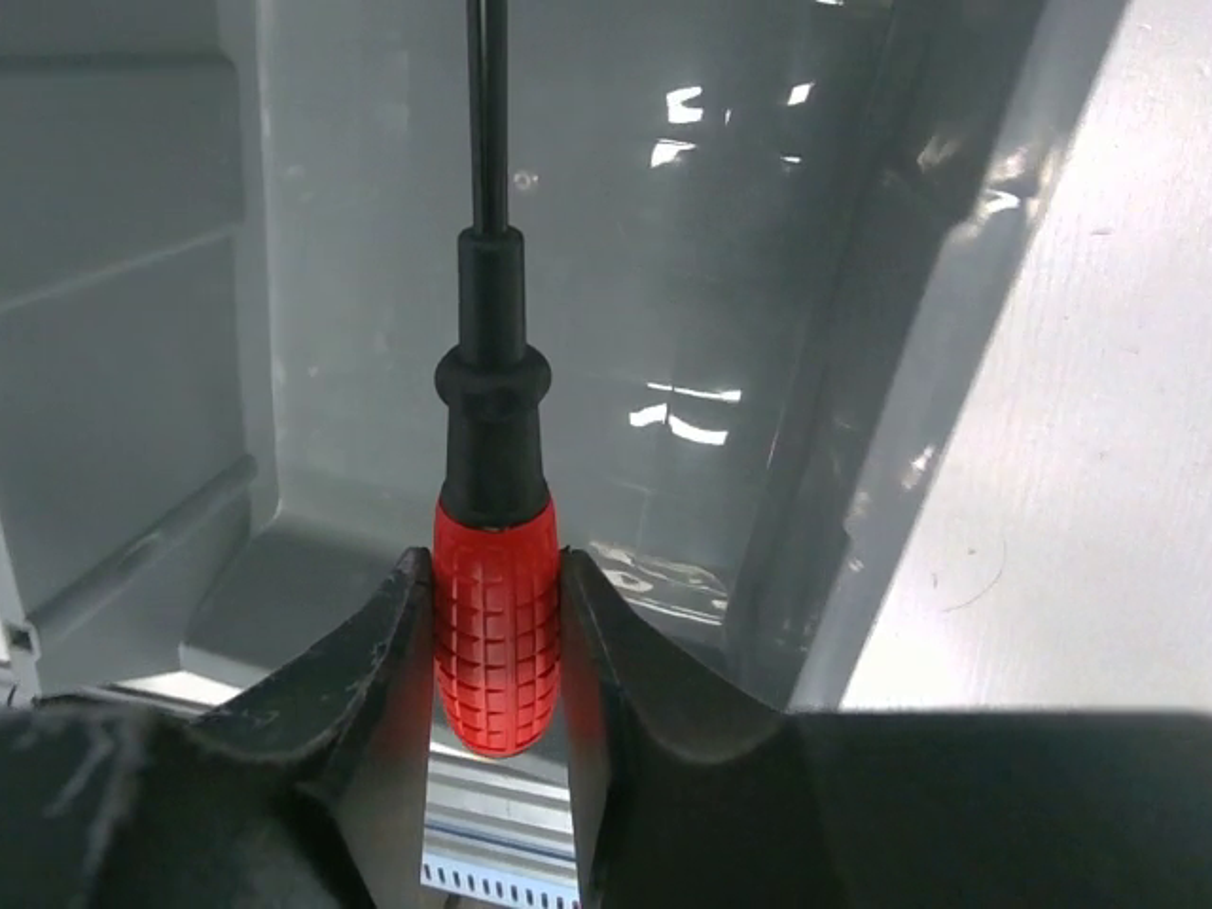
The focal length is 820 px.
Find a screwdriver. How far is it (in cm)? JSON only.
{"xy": [493, 374], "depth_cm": 11.7}
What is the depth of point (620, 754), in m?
0.072
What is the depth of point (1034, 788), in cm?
3.2
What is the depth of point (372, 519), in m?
0.444
